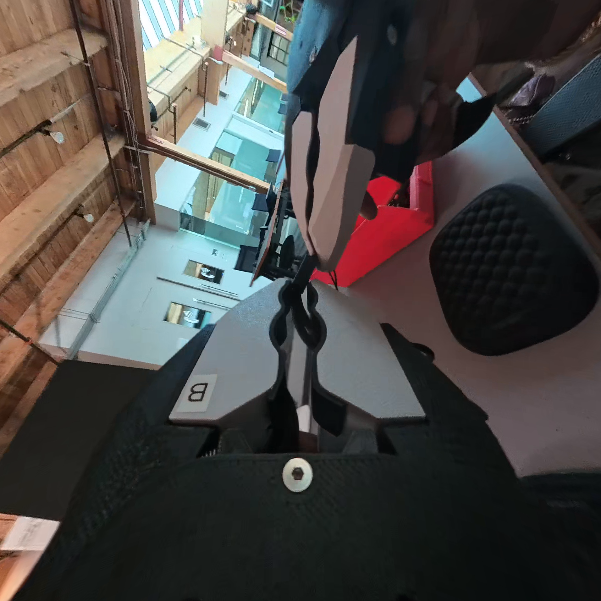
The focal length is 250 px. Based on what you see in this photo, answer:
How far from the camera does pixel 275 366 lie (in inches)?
3.04

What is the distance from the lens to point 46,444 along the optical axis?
0.521m

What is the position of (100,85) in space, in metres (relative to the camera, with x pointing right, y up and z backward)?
(-2.801, 3.014, -3.547)

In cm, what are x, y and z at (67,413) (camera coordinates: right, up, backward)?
(-50.9, -24.7, -55.3)

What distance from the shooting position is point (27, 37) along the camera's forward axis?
97.69 inches

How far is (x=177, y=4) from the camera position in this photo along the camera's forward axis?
4735 millimetres

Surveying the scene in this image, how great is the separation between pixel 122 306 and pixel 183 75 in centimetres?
458.4

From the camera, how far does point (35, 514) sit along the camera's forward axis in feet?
1.527

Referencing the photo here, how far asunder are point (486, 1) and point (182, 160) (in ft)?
17.330

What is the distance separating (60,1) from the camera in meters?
2.686

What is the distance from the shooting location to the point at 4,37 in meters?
2.283

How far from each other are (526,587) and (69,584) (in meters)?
0.067

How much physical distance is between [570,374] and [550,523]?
0.103 meters

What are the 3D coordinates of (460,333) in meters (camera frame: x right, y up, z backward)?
(0.172, -0.035, -0.273)

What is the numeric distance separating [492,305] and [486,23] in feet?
0.684

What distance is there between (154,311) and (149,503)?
5.484 metres

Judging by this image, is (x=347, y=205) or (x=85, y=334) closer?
(x=347, y=205)

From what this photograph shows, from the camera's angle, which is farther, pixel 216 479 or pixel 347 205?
pixel 347 205

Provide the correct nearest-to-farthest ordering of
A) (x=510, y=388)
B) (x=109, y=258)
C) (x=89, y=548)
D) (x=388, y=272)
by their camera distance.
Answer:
(x=89, y=548)
(x=510, y=388)
(x=388, y=272)
(x=109, y=258)

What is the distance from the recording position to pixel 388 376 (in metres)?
0.074

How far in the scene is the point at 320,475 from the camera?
5.0cm

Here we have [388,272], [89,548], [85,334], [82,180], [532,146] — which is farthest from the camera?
[85,334]
